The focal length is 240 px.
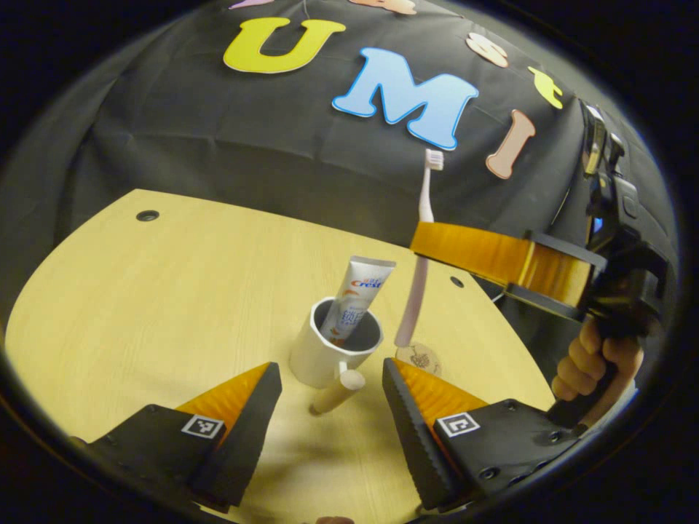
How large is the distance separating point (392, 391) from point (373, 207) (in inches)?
24.55

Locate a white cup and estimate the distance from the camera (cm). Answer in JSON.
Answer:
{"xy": [324, 356], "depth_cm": 20.8}

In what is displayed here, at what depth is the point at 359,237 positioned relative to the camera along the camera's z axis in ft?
2.269

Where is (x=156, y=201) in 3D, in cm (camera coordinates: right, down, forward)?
(-51.0, -19.2, 44.3)

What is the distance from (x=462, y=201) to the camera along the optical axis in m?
0.716

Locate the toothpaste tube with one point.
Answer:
(353,298)

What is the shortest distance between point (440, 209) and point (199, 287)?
0.725 metres

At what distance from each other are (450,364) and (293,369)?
30.1cm

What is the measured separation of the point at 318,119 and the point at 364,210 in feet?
1.076

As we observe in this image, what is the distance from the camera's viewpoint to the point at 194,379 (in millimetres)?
183

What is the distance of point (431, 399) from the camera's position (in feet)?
0.305

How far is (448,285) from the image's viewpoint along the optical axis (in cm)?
66.3

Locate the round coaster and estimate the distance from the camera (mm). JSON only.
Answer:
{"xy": [420, 358], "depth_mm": 365}

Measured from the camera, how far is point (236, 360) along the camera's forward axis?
0.232 meters

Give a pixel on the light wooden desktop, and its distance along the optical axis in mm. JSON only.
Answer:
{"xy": [158, 306], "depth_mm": 235}

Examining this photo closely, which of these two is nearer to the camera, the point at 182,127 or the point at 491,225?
the point at 182,127

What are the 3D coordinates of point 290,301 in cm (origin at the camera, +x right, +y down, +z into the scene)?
(-9.6, 7.3, 36.5)

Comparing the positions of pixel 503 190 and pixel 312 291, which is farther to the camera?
pixel 503 190

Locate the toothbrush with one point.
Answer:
(416,276)

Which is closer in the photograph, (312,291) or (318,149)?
(312,291)

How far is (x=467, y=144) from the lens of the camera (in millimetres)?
592

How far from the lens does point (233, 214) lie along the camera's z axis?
1.756 feet
